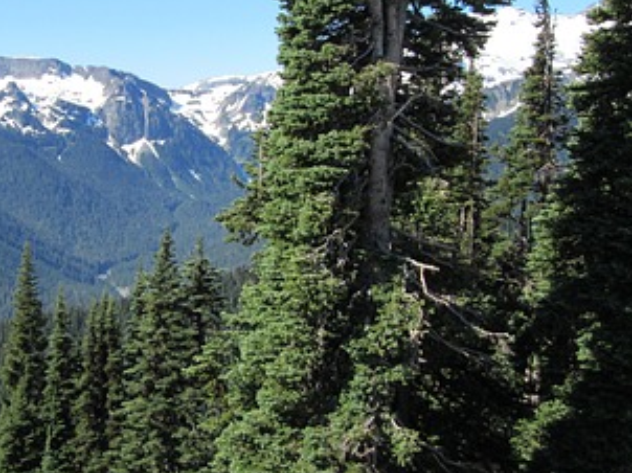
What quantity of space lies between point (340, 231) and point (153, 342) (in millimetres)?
27101

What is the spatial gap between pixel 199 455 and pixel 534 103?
21538 mm

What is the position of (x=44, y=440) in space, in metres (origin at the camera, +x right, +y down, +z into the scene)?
(-16.03, 12.09, 47.87)

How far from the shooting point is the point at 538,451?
1925 cm

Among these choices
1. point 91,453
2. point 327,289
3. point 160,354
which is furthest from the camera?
point 91,453

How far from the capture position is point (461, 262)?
16144 mm

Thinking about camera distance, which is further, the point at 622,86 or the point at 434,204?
the point at 622,86

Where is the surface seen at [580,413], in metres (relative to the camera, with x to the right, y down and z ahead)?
(5.42, 3.63, 18.89)

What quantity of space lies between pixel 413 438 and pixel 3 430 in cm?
3987

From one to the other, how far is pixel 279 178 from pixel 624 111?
859 centimetres

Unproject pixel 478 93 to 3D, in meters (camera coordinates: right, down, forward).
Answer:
(7.59, -6.92, 40.29)

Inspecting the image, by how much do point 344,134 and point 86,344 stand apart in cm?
4124

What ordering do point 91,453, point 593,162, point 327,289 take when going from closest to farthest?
point 327,289
point 593,162
point 91,453

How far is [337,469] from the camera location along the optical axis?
1465 cm

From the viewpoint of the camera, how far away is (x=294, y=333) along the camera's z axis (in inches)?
587

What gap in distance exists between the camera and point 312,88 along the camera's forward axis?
594 inches

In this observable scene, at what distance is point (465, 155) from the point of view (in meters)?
16.5

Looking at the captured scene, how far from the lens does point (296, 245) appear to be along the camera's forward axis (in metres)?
15.2

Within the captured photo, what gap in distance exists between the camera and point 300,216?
47.8ft

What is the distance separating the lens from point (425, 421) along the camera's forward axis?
56.1 feet

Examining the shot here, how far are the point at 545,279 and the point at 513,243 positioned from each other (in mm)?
20128

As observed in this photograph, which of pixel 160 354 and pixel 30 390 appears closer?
pixel 160 354

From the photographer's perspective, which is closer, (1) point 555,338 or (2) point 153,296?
(1) point 555,338
